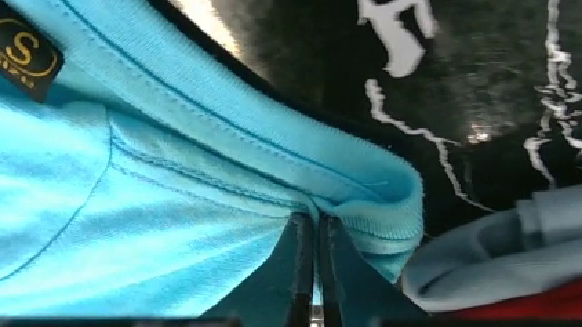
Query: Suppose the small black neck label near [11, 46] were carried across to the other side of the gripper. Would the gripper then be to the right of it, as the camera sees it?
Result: no
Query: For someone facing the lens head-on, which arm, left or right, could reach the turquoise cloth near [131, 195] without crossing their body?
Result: right
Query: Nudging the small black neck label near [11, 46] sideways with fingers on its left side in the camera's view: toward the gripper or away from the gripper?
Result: toward the gripper
